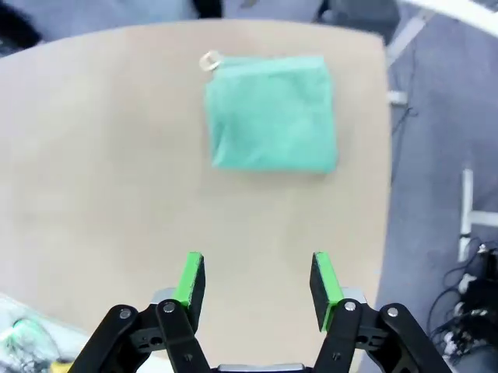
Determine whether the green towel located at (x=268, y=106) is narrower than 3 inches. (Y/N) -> N
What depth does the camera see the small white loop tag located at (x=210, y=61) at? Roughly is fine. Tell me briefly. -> About 16 inches.
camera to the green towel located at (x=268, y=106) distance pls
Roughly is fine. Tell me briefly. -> It's roughly 15 inches from the lens.
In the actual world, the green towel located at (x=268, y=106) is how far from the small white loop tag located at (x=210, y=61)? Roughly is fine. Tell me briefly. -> About 5 inches.
